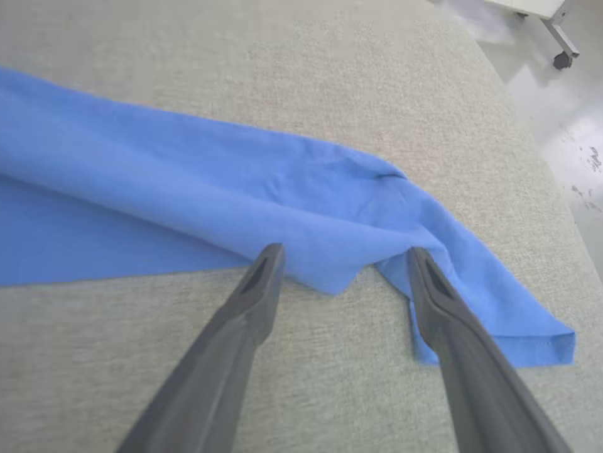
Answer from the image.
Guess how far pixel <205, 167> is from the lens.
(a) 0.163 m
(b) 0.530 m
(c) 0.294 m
(a)

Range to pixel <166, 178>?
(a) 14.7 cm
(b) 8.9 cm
(a)

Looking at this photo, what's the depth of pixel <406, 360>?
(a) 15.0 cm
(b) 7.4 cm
(a)

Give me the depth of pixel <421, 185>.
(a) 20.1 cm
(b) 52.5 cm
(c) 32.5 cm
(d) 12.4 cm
(a)

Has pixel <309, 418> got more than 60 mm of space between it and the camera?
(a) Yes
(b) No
(a)

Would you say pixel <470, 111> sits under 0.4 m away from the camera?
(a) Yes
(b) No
(a)

